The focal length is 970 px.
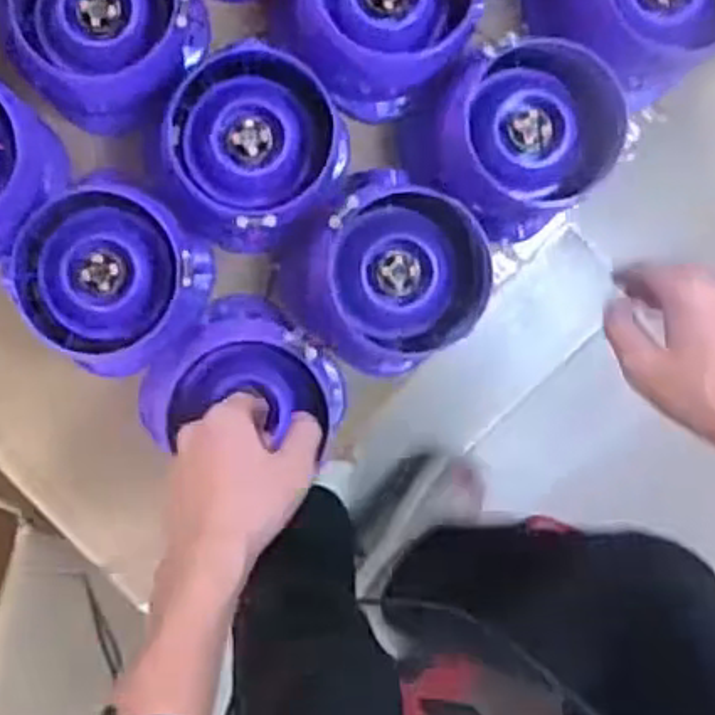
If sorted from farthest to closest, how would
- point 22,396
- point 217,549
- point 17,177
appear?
point 22,396 → point 17,177 → point 217,549

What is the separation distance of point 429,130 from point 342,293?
0.140 meters

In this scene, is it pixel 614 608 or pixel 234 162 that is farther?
pixel 614 608

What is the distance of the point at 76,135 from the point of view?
2.251 ft

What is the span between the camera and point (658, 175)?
142.3cm

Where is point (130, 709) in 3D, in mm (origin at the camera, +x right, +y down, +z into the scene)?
(-99, 150, 424)

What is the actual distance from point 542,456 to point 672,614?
0.561 metres

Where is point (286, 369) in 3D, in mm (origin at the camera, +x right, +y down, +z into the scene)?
(-51, 7, 685)

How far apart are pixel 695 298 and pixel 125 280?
360 mm

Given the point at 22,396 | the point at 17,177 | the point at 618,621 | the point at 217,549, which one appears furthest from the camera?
the point at 618,621

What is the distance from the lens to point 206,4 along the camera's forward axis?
28.24 inches

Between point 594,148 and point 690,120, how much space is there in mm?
788

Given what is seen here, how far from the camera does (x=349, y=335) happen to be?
0.701m

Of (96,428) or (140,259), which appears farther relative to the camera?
(96,428)

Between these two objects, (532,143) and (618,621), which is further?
(618,621)

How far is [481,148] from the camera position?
0.686 metres

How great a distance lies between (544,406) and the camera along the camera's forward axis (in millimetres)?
1348

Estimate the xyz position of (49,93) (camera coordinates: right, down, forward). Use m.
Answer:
(-0.225, -0.193, 0.670)

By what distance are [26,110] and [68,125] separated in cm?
4.0

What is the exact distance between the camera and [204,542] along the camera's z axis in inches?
19.31

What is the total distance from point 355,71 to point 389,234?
4.72 inches

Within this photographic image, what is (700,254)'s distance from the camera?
4.700 ft

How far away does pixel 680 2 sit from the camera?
2.298 feet
